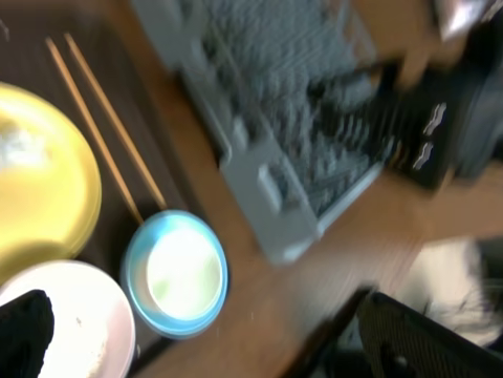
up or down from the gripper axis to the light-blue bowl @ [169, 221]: down
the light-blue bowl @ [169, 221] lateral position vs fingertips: 3.8 cm left
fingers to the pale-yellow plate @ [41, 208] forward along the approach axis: 21.3 cm
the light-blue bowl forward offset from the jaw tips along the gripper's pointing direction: 23.7 cm
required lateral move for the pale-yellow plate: left
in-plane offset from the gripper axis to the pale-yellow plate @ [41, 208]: 15.8 cm left; 8.7 cm down
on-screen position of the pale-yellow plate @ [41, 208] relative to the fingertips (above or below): above
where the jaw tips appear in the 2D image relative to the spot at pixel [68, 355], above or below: above
